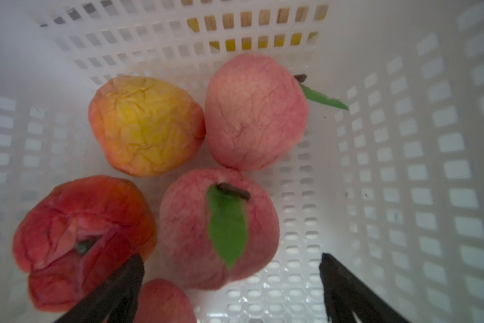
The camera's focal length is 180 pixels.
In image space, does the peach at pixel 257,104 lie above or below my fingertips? above
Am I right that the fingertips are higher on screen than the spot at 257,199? no
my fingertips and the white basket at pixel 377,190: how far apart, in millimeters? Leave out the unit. 95
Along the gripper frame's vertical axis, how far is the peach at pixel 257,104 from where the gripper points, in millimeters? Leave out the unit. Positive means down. -70
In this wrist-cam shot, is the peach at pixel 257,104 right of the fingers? yes
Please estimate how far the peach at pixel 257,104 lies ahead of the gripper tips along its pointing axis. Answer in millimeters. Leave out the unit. 30
